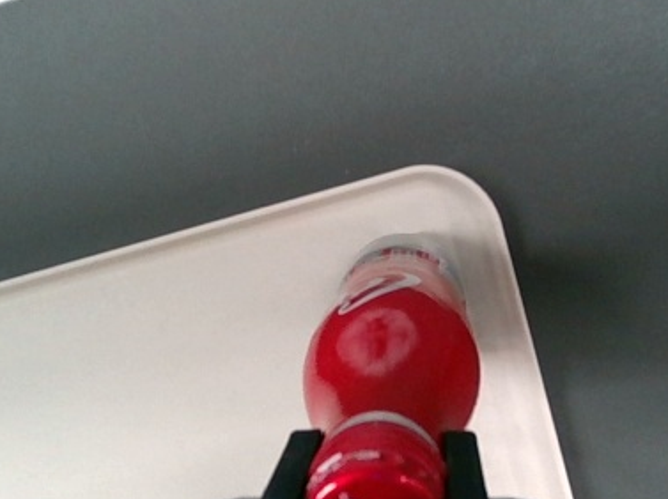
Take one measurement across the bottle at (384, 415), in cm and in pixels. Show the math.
True span ~ 4.0 cm
Endpoints: (309, 415), (468, 415)
Span in pixels = 468 - 309 = 159 px
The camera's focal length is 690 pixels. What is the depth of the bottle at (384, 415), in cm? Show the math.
Distance = focal length * true span / span in pixels = 690 * 4.0 / 159 = 17.4 cm
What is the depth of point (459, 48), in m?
0.301
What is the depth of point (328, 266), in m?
0.307
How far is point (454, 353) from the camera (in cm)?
17.8
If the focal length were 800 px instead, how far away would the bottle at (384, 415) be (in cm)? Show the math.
Distance = focal length * true span / span in pixels = 800 * 4.0 / 159 = 20.1 cm
